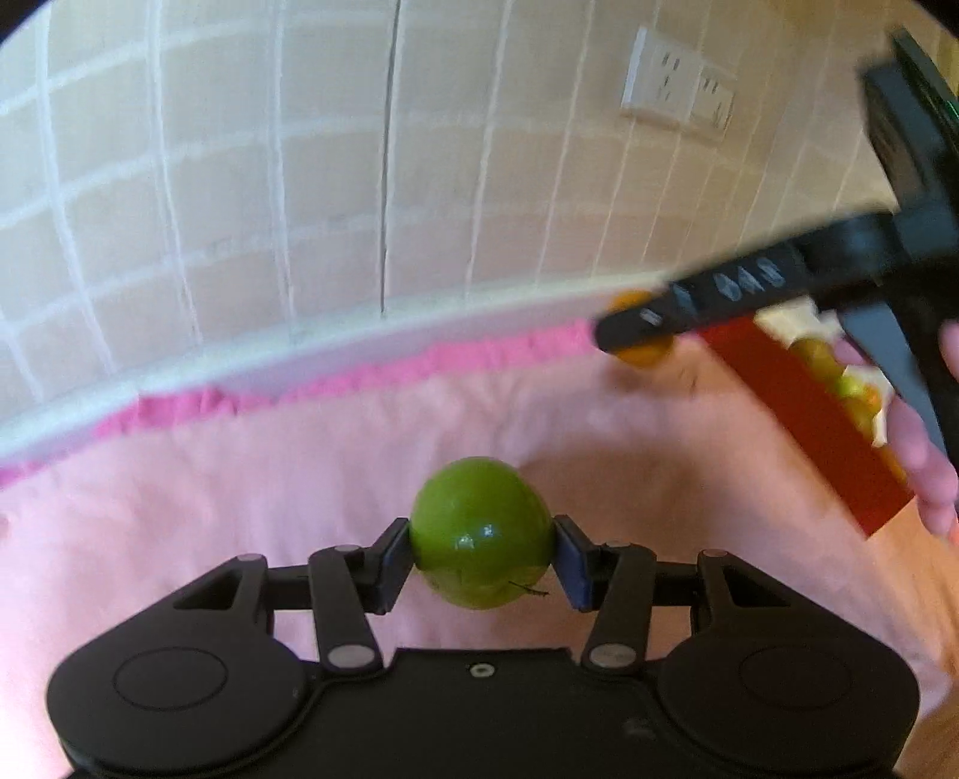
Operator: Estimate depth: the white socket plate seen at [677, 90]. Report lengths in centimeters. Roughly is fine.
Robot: It's roughly 32 cm from the lens.
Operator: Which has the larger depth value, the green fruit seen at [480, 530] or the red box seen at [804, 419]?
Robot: That's the red box.
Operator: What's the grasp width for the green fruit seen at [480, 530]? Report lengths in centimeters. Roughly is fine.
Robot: About 5 cm, judging by the image.
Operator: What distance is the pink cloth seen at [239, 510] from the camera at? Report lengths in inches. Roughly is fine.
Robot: Close to 9 in.
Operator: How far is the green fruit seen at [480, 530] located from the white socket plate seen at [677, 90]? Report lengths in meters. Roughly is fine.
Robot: Roughly 0.44 m in a straight line.
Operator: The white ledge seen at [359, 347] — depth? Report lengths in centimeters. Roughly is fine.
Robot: Its depth is about 35 cm.
